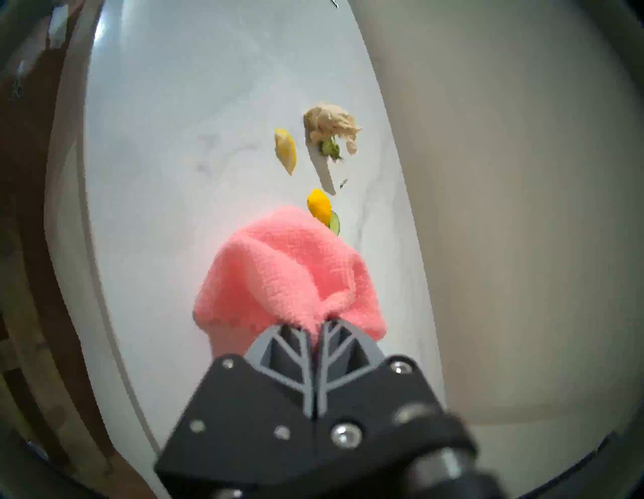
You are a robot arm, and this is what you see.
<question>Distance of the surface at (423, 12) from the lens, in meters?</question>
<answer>Its depth is about 0.760 meters.</answer>
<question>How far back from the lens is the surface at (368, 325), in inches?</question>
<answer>Roughly 5.0 inches.</answer>
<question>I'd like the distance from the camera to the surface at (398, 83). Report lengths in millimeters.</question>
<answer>It's 874 millimeters away.</answer>
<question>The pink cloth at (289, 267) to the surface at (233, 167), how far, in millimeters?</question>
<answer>I get 88 millimeters.</answer>
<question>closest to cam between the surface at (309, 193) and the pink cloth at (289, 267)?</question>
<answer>The pink cloth at (289, 267) is in front.</answer>
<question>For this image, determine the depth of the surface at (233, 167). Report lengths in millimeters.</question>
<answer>Around 161 millimeters.</answer>
